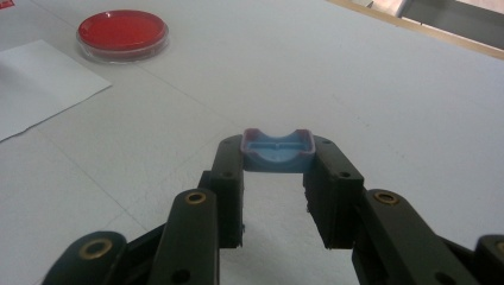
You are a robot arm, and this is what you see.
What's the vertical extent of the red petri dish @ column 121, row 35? In this pose, the height of the red petri dish @ column 121, row 35 is 1.5 centimetres.
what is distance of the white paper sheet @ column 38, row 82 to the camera The white paper sheet @ column 38, row 82 sits 19.9 centimetres from the camera.
